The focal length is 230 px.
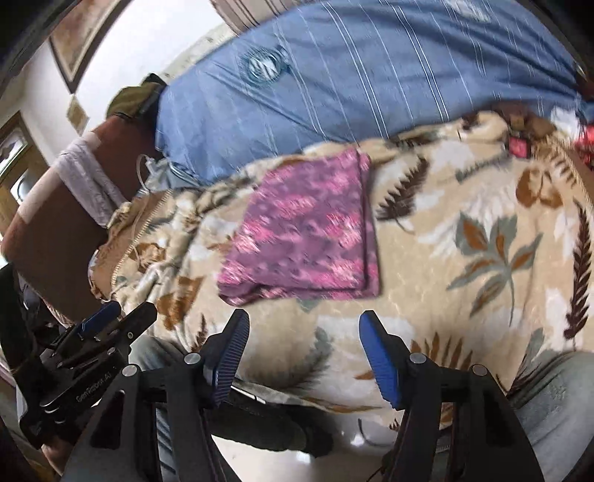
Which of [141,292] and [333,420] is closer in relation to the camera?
[141,292]

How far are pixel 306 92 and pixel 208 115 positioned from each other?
32.0 centimetres

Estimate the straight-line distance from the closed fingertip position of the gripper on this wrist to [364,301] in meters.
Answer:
0.156

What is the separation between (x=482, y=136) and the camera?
31.6 cm

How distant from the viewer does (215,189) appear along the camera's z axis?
0.583m

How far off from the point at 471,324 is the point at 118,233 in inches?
31.58

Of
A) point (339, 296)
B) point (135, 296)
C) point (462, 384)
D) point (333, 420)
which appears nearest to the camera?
point (462, 384)

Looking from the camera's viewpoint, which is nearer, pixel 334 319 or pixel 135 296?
pixel 334 319

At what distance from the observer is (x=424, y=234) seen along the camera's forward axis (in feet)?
0.870

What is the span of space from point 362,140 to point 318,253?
355 mm

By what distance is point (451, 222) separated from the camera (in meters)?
0.247

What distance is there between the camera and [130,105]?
1.962 ft

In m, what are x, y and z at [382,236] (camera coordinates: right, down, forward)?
(0.111, -0.022, 0.299)

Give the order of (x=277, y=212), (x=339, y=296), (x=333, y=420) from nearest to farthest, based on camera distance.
(x=339, y=296), (x=277, y=212), (x=333, y=420)

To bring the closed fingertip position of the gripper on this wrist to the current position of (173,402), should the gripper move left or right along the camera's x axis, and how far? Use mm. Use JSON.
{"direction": "left", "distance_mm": 40}

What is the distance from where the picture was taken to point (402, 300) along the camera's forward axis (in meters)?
0.243

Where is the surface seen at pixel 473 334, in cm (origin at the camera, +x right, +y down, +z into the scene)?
(18.5, 8.8, 18.2)

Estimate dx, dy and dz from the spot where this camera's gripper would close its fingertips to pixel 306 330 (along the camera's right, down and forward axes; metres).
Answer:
(0.006, 0.061, 0.146)

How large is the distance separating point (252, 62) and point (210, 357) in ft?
2.241

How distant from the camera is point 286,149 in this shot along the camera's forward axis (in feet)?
1.846

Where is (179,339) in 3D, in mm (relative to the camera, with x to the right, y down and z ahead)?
(-221, 157, 355)

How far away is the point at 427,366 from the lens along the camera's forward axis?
0.212 feet

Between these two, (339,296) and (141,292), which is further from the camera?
(141,292)

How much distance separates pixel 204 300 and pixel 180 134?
0.589 metres

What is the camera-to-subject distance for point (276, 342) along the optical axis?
283mm

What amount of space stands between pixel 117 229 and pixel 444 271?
0.780m

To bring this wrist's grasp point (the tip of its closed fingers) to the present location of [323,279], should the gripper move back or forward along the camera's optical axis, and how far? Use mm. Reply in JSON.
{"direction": "forward", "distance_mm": 141}
